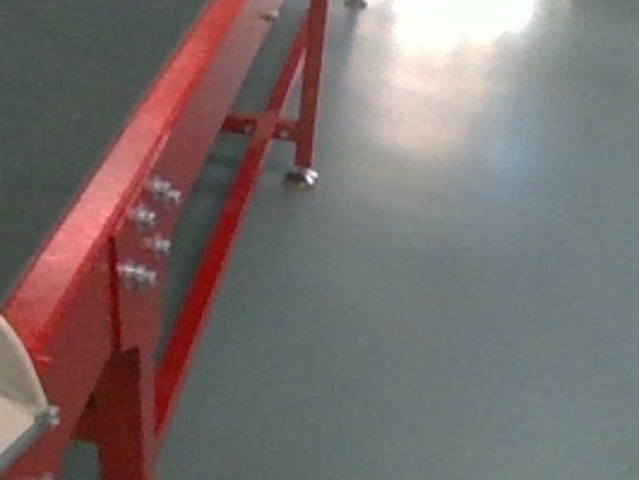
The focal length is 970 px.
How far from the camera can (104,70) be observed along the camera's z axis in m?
0.848

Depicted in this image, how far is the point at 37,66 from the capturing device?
84.1 centimetres

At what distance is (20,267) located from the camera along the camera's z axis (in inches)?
23.42

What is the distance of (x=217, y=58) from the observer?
2.904ft

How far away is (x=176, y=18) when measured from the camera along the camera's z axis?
0.970 metres

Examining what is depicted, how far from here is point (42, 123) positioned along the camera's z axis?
75.4 centimetres

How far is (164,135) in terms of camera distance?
2.407ft
